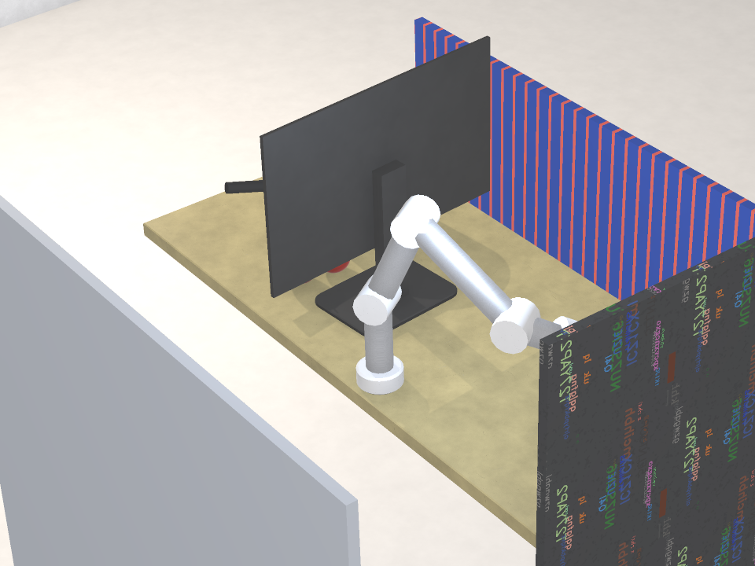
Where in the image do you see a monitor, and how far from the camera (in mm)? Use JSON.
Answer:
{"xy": [371, 174], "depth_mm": 3528}

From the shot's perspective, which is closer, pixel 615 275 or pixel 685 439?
pixel 685 439

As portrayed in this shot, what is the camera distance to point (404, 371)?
350.8 centimetres

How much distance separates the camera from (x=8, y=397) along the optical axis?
3.792m

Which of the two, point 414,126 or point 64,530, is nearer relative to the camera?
point 414,126

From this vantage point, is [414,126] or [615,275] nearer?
[414,126]

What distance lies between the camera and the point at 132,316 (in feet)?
10.466

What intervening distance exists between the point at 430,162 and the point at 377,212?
14.3 cm

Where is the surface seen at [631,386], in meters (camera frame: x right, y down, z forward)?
(0.382, 0.155, 3.074)

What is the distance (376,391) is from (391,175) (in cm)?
37.6

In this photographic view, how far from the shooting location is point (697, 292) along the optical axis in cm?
306.9

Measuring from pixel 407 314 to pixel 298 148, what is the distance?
41.7cm

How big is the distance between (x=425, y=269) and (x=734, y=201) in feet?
1.914

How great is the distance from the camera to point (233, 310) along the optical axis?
5079mm

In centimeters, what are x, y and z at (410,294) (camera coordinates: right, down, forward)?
(5.9, 2.1, 368.6)

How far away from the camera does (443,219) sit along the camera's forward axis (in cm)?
391.2

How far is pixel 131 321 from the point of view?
125.23 inches

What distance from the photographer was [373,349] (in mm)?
3421
